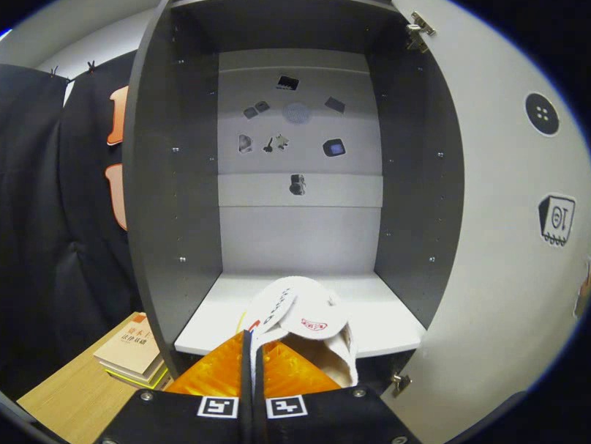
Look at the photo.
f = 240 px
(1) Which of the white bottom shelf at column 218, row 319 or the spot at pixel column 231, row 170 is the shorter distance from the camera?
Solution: the white bottom shelf at column 218, row 319
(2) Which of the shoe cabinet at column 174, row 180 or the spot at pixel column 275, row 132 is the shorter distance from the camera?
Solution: the shoe cabinet at column 174, row 180
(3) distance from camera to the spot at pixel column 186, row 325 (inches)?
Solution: 10.2 in
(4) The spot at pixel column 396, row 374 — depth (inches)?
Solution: 10.0 in
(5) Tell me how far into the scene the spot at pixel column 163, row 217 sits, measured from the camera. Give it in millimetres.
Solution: 230 mm
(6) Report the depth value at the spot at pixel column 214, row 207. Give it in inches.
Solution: 16.4 in
